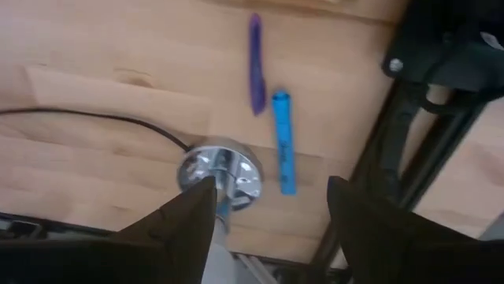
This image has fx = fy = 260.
Q: What's the camera's distance to the blue marker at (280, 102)? I need it in inches.
A: about 9.3 inches
Q: how much to move the arm left or right and up or down so it lines up with the blue marker
I need it in inches.
A: right: 0.7 inches, up: 0.3 inches
